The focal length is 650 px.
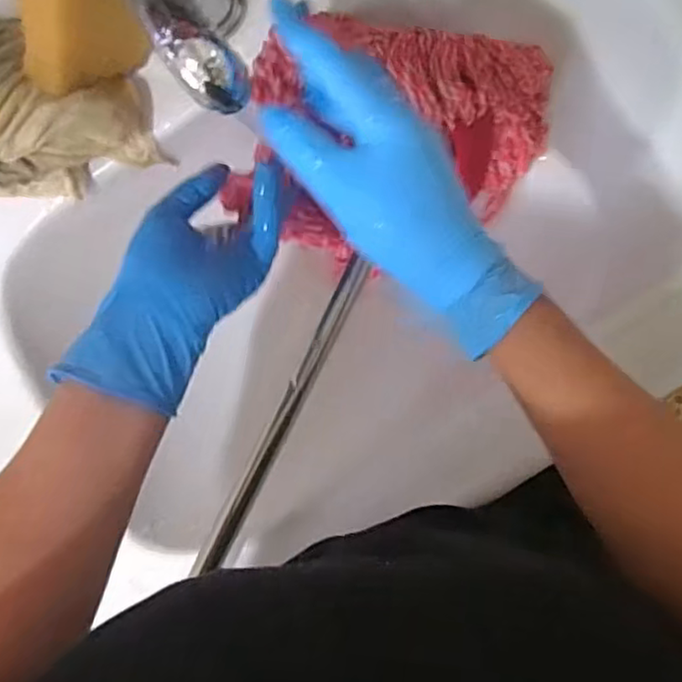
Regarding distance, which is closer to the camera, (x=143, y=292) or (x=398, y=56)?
(x=143, y=292)

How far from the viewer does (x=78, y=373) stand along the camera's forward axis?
1.264 feet

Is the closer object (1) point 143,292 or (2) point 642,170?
(1) point 143,292

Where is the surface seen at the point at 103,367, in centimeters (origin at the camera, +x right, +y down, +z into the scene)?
(-12.6, 1.2, 38.6)

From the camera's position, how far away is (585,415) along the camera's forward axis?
290mm

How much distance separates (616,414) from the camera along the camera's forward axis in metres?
0.284

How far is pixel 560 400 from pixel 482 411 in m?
0.161

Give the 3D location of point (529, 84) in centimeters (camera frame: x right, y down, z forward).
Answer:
(15.1, -20.5, 48.3)

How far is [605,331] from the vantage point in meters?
0.440

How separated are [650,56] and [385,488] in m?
0.381

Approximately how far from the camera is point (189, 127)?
507 mm

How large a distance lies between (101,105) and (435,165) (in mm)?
277

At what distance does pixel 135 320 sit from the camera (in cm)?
39.3

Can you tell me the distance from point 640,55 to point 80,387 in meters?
0.445

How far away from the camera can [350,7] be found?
465mm

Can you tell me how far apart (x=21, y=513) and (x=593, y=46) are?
487 millimetres

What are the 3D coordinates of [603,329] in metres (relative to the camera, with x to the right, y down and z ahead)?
(0.189, -0.009, 0.442)

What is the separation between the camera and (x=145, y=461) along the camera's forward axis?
15.28 inches

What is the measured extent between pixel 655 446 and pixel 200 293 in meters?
0.270

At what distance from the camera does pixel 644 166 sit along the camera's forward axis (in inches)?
18.83
